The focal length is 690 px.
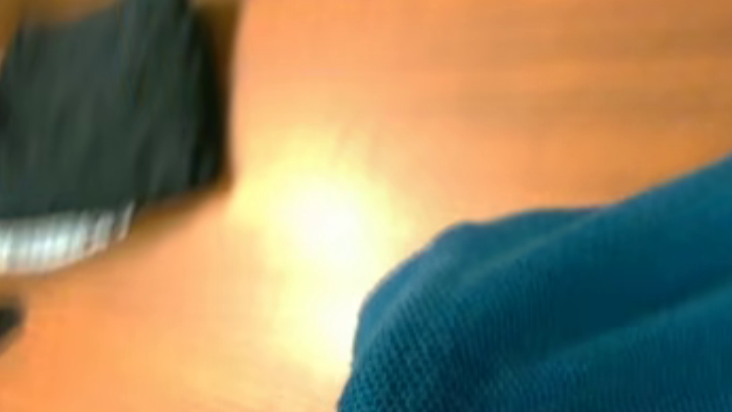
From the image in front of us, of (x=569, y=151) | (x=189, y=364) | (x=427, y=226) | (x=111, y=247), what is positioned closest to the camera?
(x=569, y=151)

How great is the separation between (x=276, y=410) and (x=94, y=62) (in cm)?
42.1

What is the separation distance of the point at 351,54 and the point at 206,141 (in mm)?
153

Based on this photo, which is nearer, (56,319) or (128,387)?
(128,387)

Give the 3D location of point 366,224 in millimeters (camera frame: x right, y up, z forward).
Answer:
(1, -14, 519)

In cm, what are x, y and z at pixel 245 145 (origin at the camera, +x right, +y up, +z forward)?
(-10.6, 5.3, 61.4)

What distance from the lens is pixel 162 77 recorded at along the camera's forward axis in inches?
25.32

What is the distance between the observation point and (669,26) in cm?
45.6

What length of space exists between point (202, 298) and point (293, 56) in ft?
0.750

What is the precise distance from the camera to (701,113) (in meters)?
0.424

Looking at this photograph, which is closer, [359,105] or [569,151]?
[569,151]

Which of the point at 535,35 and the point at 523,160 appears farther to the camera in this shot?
the point at 535,35

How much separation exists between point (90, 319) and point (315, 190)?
9.94 inches

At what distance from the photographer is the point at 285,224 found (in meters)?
0.558

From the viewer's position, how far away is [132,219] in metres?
0.651

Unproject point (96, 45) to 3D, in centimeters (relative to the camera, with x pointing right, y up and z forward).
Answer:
(-27.6, 16.4, 71.6)

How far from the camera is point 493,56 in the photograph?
51.8 cm

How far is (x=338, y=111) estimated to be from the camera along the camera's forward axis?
1.883ft

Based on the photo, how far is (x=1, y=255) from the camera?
0.738 meters

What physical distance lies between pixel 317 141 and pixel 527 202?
0.193 m

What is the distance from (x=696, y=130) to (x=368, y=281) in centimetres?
24.0

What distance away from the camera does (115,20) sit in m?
0.701

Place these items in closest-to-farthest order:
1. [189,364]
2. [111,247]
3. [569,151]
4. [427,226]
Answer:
[569,151], [427,226], [189,364], [111,247]
